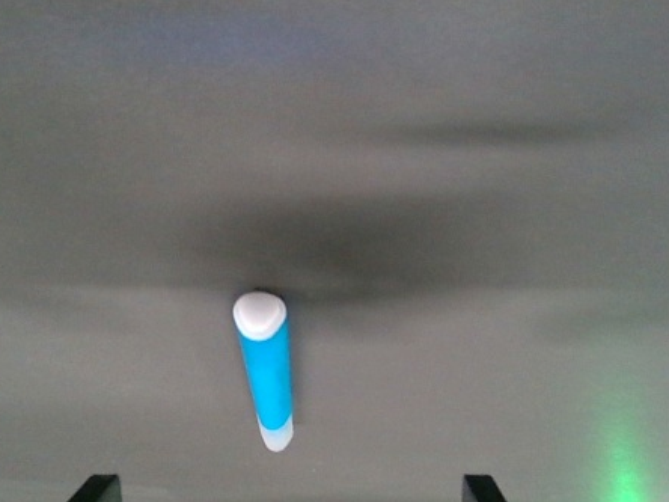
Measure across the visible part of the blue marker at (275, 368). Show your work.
Physical size: about 1.5 cm
Edge pixels: (248, 375), (292, 365)
Apparent size = sqrt((292 - 248)^2 + (375 - 365)^2) = 45 px
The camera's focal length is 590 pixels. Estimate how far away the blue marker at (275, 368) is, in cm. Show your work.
Distance = focal length * physical size / apparent size = 590 * 1.5 / 45 = 19.7 cm
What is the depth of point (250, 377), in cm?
19.8
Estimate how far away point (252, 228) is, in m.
0.144
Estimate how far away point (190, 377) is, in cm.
23.1
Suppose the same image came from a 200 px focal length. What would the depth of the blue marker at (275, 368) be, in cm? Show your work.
Distance = focal length * physical size / apparent size = 200 * 1.5 / 45 = 6.7 cm
